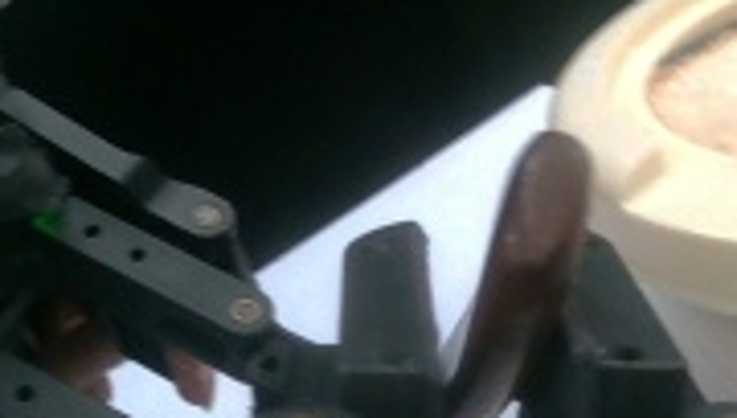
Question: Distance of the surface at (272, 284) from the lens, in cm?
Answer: 55.5

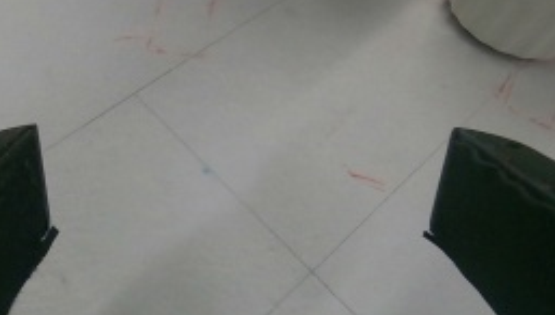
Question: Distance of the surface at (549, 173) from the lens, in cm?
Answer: 8.2

